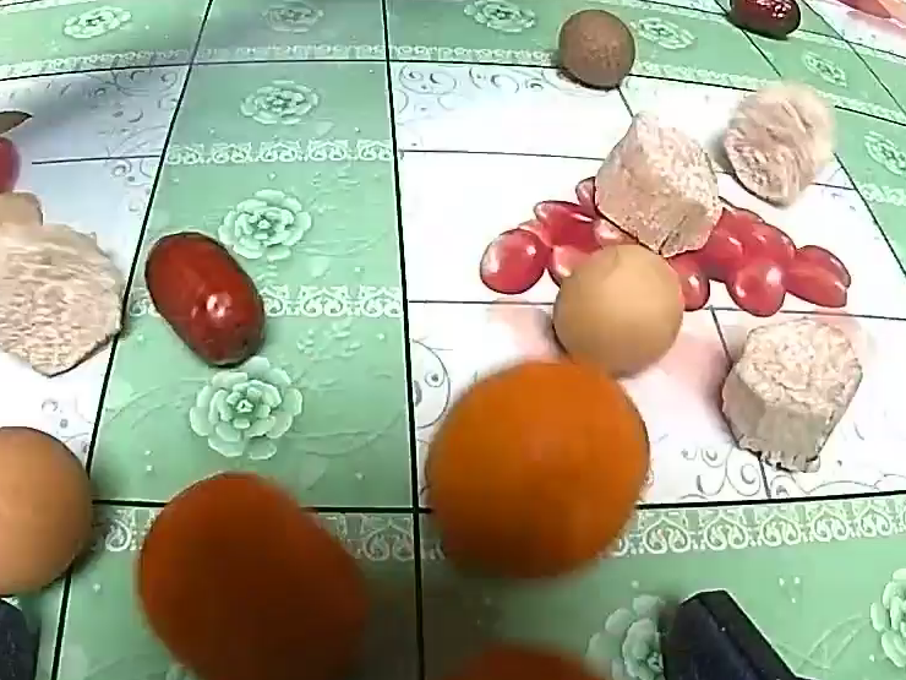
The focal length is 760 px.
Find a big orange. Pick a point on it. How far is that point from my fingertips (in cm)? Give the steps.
Where the fingertips would meet: pixel (347, 580), depth ≈ 13.1 cm
Big orange: pixel (538, 466), depth ≈ 10.5 cm
Forward = object depth − fingertip depth = 10.5 − 13.1 = -2.6 cm
Right of the fingertips ≈ 2.7 cm
Down from the fingertips ≈ -2.3 cm
Total distance = √(forward² + right² + down²) = √((-2.6)² + 2.7² + (-2.3)²) = 4.4 cm
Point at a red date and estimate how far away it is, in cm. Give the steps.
Location: (203, 294)
Edge pixels: (170, 325), (242, 267)
Apparent span = √((242 − 170)² + (325 − 267)²) = 92 px
Physical span ≈ 1.7 cm
Distance = focal length × physical span / apparent span = 760 × 1.7 / 92 = 14.0 cm
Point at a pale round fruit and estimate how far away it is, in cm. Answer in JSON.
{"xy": [14, 494], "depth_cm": 10.5}
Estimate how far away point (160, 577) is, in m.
0.10
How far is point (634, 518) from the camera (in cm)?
12.4
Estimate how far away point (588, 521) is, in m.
0.11
